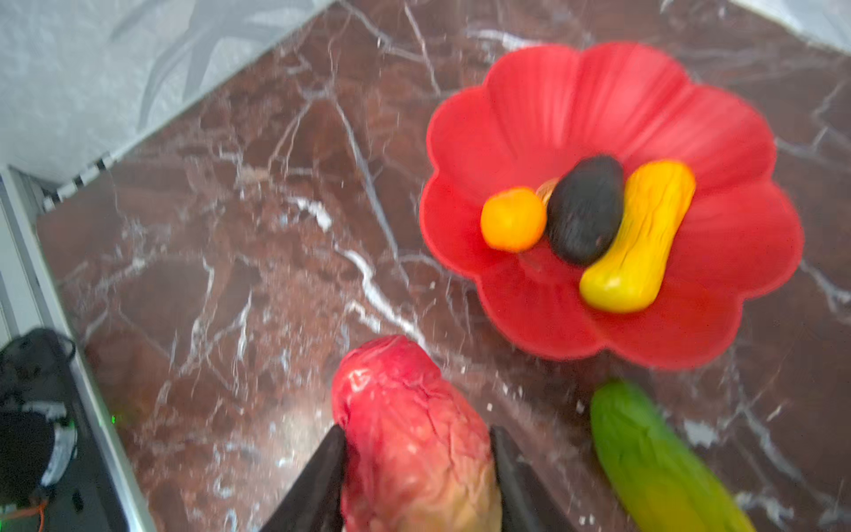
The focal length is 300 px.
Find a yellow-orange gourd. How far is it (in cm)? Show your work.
Location: (622, 281)
Edges: (608, 311), (678, 162)
Span in pixels = √((678 - 608)² + (311 - 162)²) = 165 px
Physical span ≈ 11.7 cm
Distance = focal length × physical span / span in pixels = 300 × 11.7 / 165 = 21.3 cm
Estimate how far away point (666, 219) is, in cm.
20.5
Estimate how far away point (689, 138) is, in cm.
24.1
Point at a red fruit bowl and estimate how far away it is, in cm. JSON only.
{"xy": [560, 106], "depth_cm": 27.5}
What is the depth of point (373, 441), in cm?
7.8
